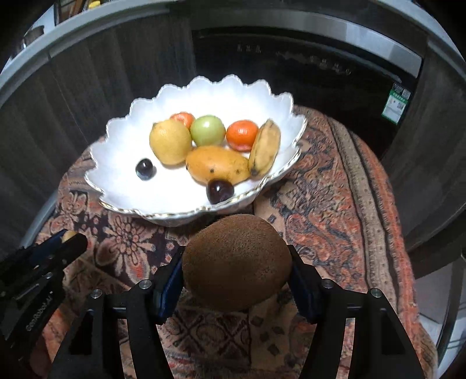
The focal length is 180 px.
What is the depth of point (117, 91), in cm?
34.2
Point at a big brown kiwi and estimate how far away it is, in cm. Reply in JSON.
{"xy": [236, 262], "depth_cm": 8.0}
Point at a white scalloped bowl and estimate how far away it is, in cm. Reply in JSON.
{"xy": [170, 199], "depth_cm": 20.5}
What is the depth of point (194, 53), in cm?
41.4
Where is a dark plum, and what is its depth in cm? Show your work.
Position in the image: (219, 190)
Opposite edges: (207, 194), (232, 185)
Apparent size = √((232 - 207)² + (194 - 185)²) = 27 px
Physical size ≈ 2.6 cm
Depth = focal length × physical size / apparent size = 180 × 2.6 / 27 = 17.3 cm
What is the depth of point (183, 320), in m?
0.133
